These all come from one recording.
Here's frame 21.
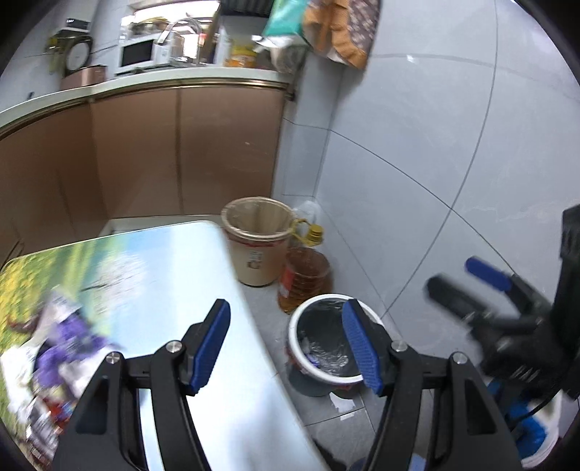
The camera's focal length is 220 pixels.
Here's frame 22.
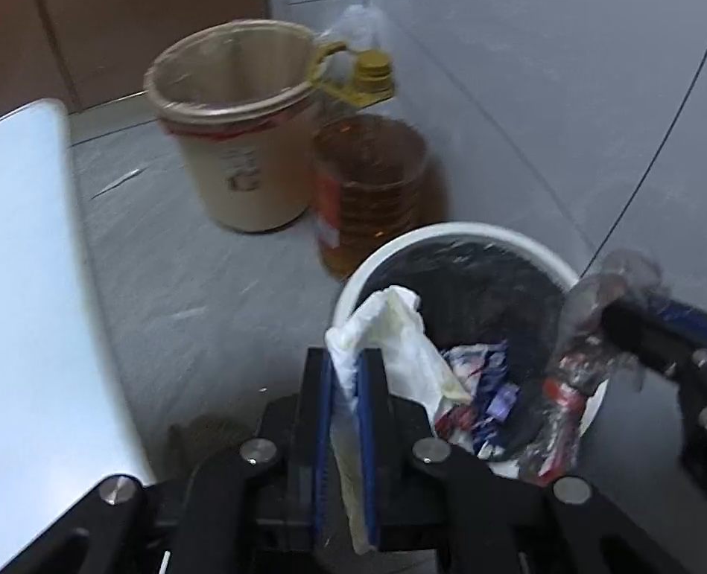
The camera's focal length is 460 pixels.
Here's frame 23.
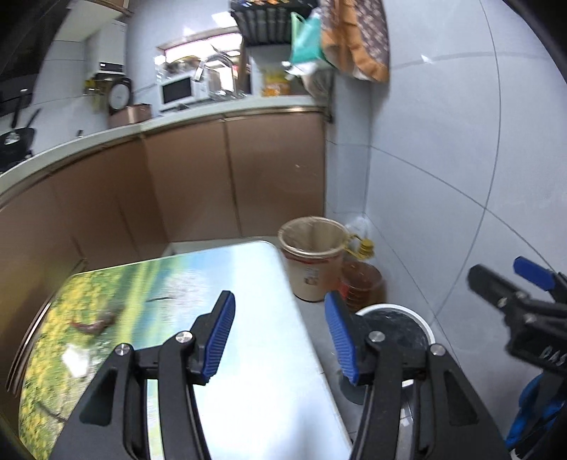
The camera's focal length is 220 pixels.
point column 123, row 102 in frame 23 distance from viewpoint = 104.4cm
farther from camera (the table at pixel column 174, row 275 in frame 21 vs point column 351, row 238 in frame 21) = point column 351, row 238 in frame 21
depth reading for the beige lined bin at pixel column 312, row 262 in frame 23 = 74.7cm
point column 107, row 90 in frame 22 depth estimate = 81.4cm
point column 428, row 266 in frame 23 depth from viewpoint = 46.8cm
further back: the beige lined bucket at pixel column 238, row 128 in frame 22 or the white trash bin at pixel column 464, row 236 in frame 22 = the beige lined bucket
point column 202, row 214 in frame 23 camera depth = 110.9cm
